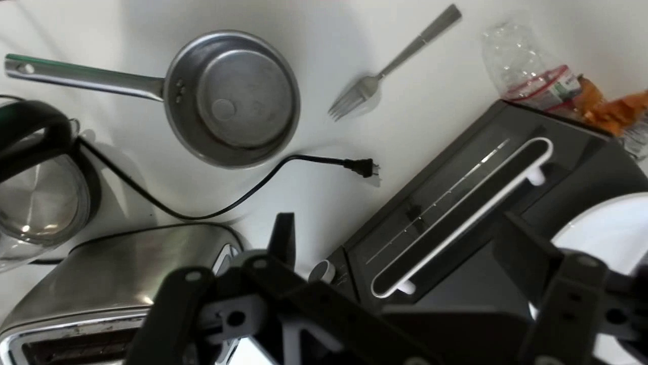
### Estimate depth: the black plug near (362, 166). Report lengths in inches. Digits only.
20.6

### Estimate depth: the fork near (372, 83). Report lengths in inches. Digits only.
19.4

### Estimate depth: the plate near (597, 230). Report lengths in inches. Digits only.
12.3

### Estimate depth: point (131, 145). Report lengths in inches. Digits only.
20.7

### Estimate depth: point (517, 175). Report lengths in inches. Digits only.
12.5

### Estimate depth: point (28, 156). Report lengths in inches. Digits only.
16.4

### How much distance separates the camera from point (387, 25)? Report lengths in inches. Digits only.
18.8

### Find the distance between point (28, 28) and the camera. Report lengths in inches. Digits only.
18.6

